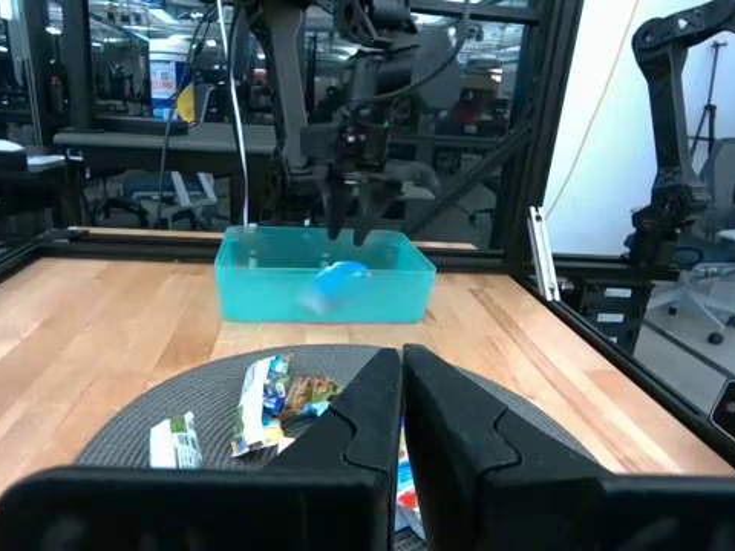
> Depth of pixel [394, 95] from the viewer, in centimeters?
50.5 cm, roughly.
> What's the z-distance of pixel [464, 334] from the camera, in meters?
Pixel [464, 334] sits about 0.581 m away.
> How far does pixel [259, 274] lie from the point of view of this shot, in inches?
It's 21.3 in away.
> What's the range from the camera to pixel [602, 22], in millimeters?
The camera is 2710 mm from pixel [602, 22].
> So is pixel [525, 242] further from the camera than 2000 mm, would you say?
no
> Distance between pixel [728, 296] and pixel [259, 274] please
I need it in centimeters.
319.3 cm
